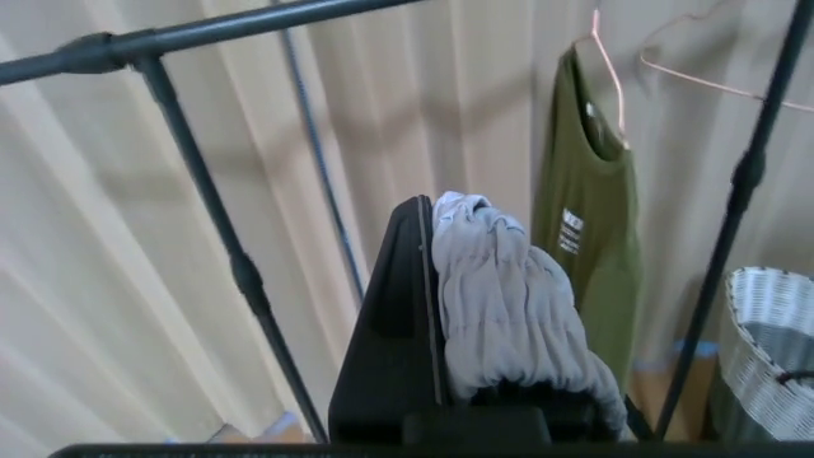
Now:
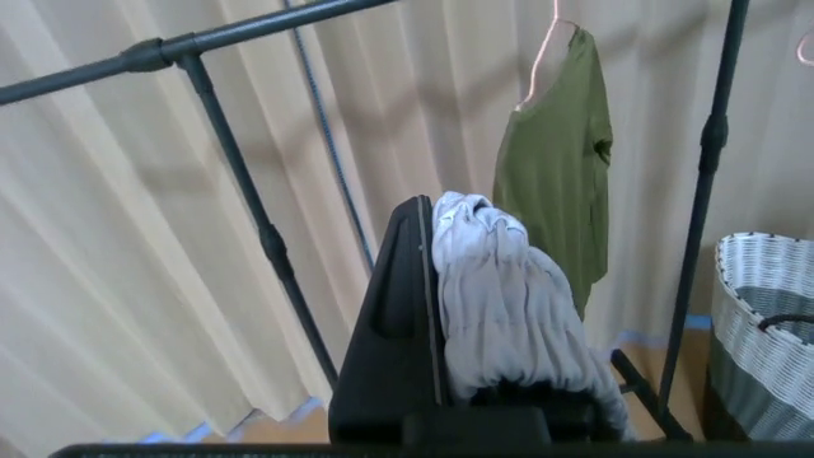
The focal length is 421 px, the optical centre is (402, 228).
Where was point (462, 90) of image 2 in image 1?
[466, 105]
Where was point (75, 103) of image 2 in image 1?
[26, 102]
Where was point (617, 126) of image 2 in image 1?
[635, 149]
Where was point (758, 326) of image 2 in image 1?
[776, 378]
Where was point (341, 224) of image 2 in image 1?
[327, 242]
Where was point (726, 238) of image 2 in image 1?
[737, 272]
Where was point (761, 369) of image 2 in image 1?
[774, 422]
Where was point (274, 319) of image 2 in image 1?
[250, 337]
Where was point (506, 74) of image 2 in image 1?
[516, 90]
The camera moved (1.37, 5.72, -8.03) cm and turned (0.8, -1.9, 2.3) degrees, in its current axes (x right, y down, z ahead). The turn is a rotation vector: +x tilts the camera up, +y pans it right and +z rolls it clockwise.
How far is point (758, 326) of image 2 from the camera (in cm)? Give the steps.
Same point in image 1: (776, 378)
Lens distortion: small
Without the rotation = (776, 378) rotated by (-0.8, 1.9, -2.3) degrees = (810, 373)
Shift in x = 810 - 758 = 52 px
Pixels from centre = 810 - 402 = 408 px
Depth = (focal length × move right - pixels from centre × move ahead) / shift = (421 × 1.37 - 408 × (-8.03)) / 52 = (576.77 - (-3276.24)) / 52 = 3853.01 / 52 = 74.1 cm
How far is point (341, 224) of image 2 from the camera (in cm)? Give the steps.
Same point in image 1: (327, 242)
Lens distortion: small
Without the rotation = (327, 242) rotated by (-0.8, 1.9, -2.3) degrees = (342, 251)
Shift in y = 251 - 224 = 27 px
Pixels from centre = 251 - 228 = 23 px
Depth = (focal length × move down - pixels from centre × move ahead) / shift = (421 × 5.72 - 23 × (-8.03)) / 27 = (2408.12 - (-184.69)) / 27 = 2592.81 / 27 = 96.0 cm
